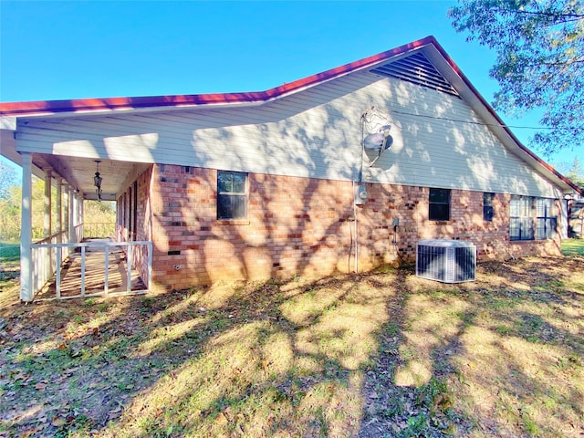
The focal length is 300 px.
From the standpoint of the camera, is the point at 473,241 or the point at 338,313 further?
the point at 473,241

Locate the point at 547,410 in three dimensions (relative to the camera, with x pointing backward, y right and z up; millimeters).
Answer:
(-2939, 2488, -1865)

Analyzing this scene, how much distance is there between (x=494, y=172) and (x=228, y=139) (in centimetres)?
962

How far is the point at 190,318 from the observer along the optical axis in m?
4.95

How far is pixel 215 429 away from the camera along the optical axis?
2531 mm

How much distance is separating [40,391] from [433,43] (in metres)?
10.9

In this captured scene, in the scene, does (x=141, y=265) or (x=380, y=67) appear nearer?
(x=141, y=265)

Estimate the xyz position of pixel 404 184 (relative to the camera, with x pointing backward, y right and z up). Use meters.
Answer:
(-8.96, 3.35, 1.02)

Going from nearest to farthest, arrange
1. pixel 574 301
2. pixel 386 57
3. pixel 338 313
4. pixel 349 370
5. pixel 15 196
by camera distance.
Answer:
pixel 349 370 < pixel 338 313 < pixel 574 301 < pixel 386 57 < pixel 15 196

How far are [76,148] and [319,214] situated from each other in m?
5.27

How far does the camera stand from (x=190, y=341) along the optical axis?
4137mm

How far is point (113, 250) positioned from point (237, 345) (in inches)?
423

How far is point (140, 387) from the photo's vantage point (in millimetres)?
3111

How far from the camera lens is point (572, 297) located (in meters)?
6.58

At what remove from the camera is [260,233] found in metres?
7.00

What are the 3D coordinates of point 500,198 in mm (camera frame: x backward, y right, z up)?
(-11078, 7666, 755)

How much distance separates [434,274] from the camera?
758 cm

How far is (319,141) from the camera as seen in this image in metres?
7.69

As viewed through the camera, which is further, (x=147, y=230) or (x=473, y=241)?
(x=473, y=241)

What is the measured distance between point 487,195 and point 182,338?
11088 mm

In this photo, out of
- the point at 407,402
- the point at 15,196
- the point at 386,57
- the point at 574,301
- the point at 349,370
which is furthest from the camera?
the point at 15,196

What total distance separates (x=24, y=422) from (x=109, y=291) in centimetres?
365

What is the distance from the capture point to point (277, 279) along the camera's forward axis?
7.20m
